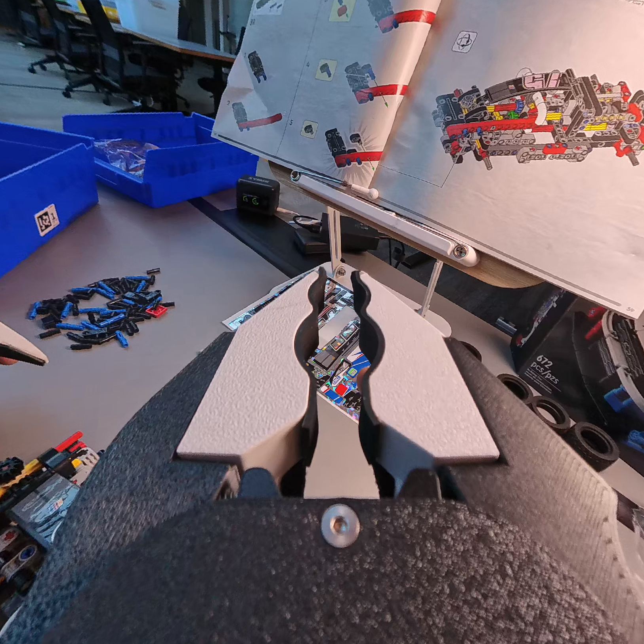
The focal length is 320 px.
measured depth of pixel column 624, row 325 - 29 cm
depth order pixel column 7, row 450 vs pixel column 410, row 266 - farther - Pixel column 410, row 266
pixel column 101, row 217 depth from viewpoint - 52 cm
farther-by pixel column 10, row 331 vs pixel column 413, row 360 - 15 cm
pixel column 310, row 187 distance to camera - 32 cm
